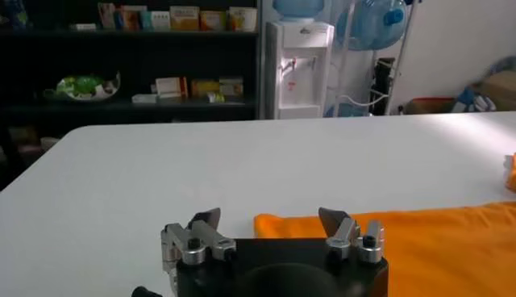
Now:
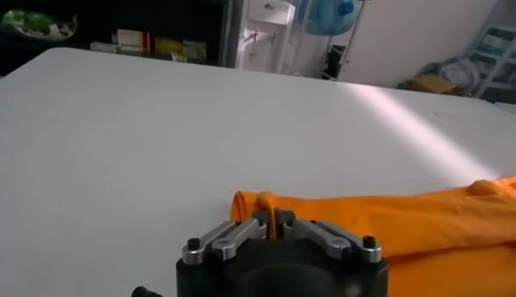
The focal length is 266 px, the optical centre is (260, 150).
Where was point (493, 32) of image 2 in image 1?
out of view
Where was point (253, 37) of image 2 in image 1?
[291, 65]
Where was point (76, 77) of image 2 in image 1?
[89, 168]
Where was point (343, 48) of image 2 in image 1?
[392, 60]
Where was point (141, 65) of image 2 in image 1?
[168, 134]
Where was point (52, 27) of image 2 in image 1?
[97, 88]
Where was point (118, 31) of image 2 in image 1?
[157, 80]
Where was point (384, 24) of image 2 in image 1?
[436, 26]
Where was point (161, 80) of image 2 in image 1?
[191, 154]
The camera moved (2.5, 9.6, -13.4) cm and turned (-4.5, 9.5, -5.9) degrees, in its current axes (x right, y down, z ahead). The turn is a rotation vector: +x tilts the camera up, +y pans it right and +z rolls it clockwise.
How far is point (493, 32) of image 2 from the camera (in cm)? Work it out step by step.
Same point in image 1: out of view, so can't triangulate
Depth ≈ 221.3 cm
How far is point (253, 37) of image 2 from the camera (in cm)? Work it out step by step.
Same point in image 1: (291, 65)
Lens distortion: small
With the camera's turn undone = (291, 65) rotated by (4.5, -9.5, 5.9) degrees = (257, 44)
Disparity in y = 44 - 37 = 7 px, too small to triangulate
Depth ≈ 149.3 cm
